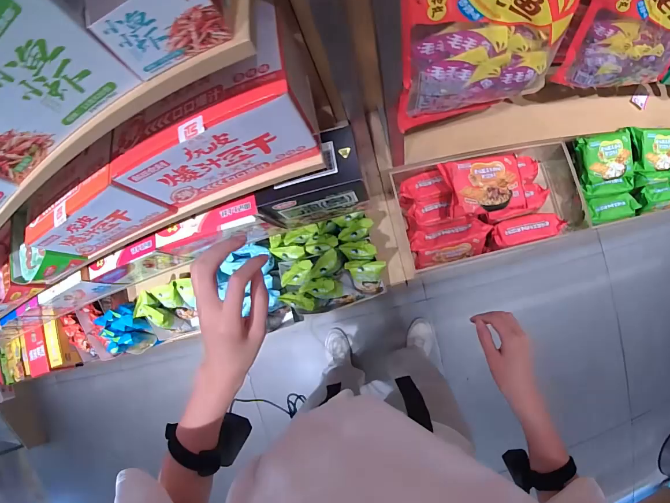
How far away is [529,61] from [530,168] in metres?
0.386

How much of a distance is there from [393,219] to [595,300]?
110.1cm

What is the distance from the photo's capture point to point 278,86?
0.276 meters

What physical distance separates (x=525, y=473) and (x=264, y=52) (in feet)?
1.845

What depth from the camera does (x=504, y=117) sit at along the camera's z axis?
65.2 cm

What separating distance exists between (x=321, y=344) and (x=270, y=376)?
286 mm

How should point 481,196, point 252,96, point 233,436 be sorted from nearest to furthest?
point 252,96 → point 233,436 → point 481,196

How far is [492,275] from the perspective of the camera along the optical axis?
1.324 meters

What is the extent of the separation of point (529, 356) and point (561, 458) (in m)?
0.148

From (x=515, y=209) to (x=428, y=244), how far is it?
19.4cm

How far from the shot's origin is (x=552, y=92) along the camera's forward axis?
632 millimetres

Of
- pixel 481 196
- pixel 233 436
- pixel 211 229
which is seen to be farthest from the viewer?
pixel 481 196

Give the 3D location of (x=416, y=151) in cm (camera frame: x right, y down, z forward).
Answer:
(15.6, -20.3, 68.1)

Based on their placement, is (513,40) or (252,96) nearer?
(252,96)

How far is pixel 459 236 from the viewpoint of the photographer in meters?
0.680

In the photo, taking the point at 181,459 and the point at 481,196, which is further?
the point at 481,196

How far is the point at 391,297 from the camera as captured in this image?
4.629 feet

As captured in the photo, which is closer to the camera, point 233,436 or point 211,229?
point 233,436

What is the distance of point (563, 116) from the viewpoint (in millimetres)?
632

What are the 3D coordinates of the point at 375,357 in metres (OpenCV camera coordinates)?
(0.150, 0.414, 1.346)

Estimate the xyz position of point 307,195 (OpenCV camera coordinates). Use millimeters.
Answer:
(-40, -78, 496)

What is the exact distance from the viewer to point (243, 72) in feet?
0.939

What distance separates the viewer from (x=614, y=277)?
48.80 inches
